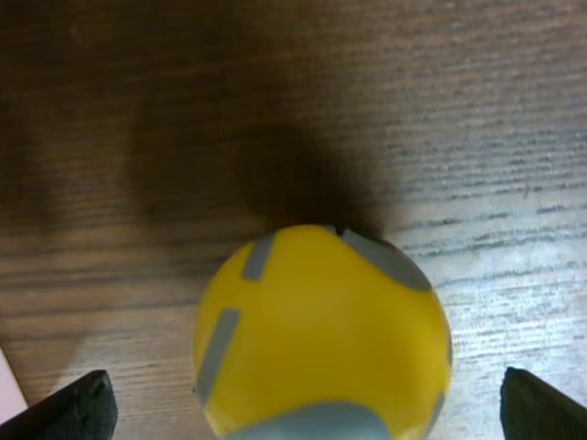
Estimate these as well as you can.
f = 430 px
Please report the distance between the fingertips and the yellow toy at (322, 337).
2.5 cm.
